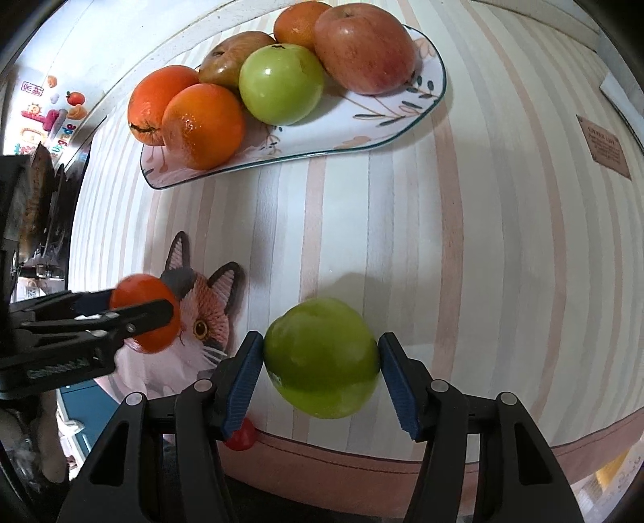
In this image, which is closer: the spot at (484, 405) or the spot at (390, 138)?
The spot at (484, 405) is closer.
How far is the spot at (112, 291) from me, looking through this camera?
Approximately 143 millimetres.
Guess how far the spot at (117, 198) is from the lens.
Close to 242 millimetres.
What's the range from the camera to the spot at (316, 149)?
It's roughly 129 millimetres from the lens.
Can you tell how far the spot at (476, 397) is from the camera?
Depth: 67 millimetres.
